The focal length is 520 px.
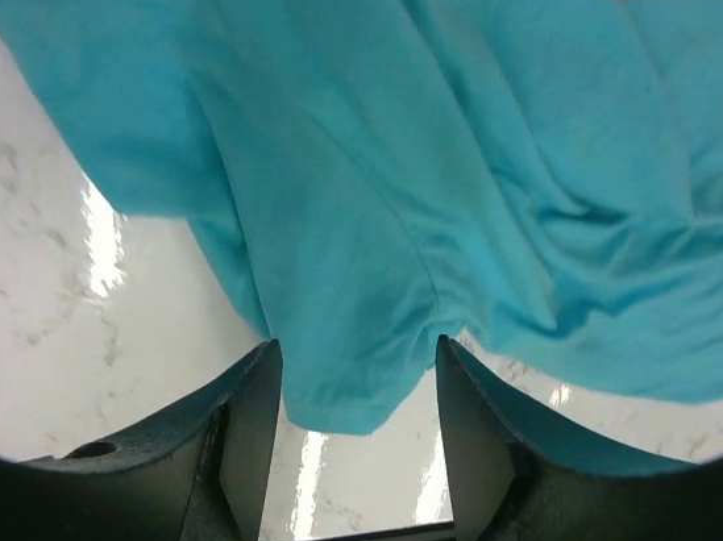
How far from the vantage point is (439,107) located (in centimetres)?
18.3

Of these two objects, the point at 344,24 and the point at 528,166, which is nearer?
the point at 344,24

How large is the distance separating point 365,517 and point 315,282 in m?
0.19

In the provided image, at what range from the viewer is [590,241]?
0.849 ft

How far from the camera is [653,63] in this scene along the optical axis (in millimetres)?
224

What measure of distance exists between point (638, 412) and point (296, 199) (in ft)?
0.98

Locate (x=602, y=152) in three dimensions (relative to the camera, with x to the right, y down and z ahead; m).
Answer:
(0.101, -0.050, 0.217)

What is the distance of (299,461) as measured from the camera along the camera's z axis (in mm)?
286

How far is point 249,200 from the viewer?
7.70 inches

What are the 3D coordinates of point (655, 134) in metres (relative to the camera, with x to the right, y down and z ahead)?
(0.125, -0.058, 0.219)

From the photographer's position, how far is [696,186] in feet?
0.86

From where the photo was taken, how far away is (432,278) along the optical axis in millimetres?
219

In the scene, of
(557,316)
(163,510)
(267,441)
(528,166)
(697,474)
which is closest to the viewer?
(697,474)

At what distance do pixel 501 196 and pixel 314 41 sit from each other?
9.2 centimetres

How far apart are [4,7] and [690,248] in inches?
13.10

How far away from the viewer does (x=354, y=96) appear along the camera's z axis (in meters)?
0.18

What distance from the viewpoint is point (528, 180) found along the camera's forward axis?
21.8cm

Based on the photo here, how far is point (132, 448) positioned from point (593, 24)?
8.44 inches

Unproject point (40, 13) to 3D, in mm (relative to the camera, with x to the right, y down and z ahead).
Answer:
(-103, -82, 167)

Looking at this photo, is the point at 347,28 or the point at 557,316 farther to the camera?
the point at 557,316

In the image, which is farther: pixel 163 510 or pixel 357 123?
pixel 357 123

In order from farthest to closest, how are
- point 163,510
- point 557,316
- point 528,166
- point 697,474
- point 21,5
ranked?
point 557,316 → point 528,166 → point 21,5 → point 163,510 → point 697,474

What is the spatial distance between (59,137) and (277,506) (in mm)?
223
